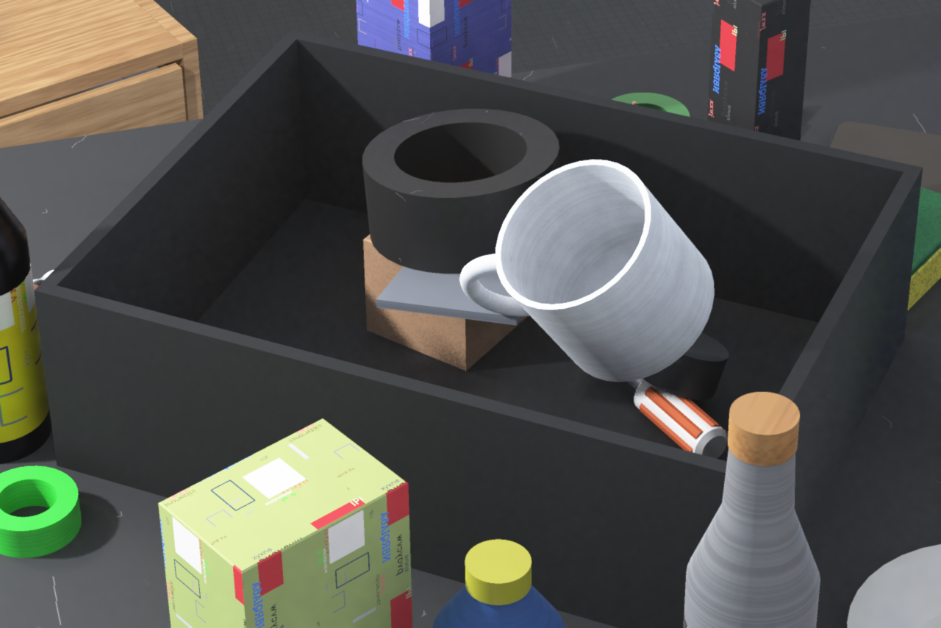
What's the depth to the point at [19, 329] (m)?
The point at [19, 329] sits about 1.43m away.

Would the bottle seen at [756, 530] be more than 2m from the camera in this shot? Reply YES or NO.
NO

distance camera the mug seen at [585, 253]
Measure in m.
About 1.43m.

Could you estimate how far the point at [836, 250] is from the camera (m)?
Somewhere near 1.54m.

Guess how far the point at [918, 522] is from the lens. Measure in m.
It's about 1.43m away.

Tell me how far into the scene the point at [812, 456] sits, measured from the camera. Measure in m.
1.40m or so.

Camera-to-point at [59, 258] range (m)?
Estimated at 1.64m.

